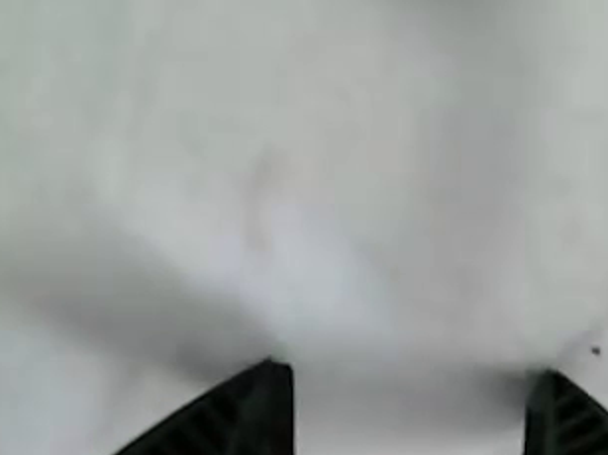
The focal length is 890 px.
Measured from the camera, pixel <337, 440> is 133 millimeters away.
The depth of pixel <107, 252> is 114 millimeters.
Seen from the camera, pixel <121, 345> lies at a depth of 122 millimeters.
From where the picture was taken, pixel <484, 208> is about 109 millimeters away.
